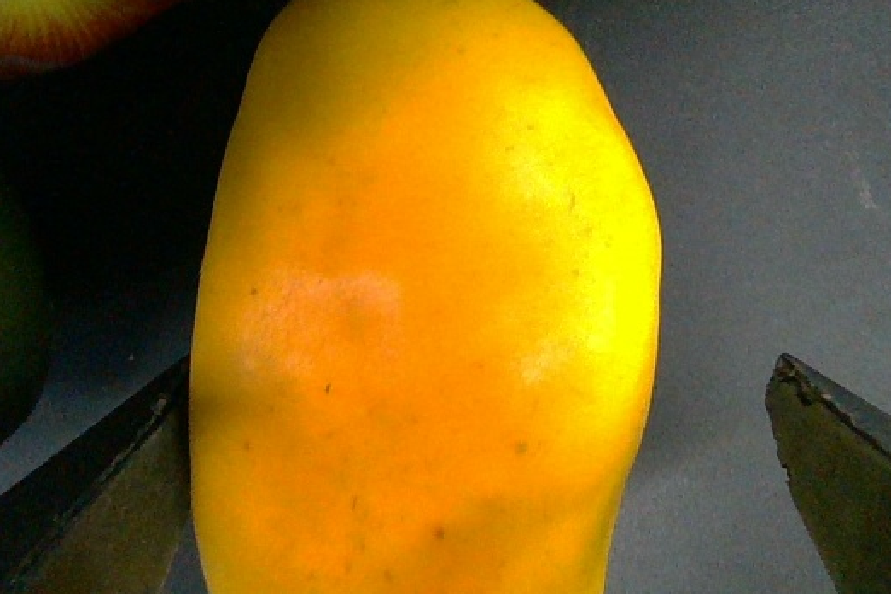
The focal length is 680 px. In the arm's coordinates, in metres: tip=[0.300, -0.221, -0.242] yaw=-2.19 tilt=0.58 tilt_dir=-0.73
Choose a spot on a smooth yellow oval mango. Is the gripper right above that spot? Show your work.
Smooth yellow oval mango: at (420, 314)
Spot straight below the gripper: (472, 372)
Offset right in the image ≈ -0.010 m
Offset up in the image ≈ 0.010 m
Image right, in the arm's axes = (cos(yaw), sin(yaw)) = (cos(-2.19), sin(-2.19)) = (-0.580, -0.814)
Image up, in the arm's axes = (-sin(yaw), cos(yaw)) = (0.814, -0.580)
Move = offset right × image right + offset up × image up = -0.010 × (-0.580, -0.814) + 0.010 × (0.814, -0.580) = (0.014, 0.002) m
New position = tip + move = (0.300, -0.221) + (0.014, 0.002) = (0.314, -0.219) m
Length of the move = √(0.014² + 0.002²) = 0.014 m
Lined up (within 0.02 m)? 0.014 < 0.02, so yes
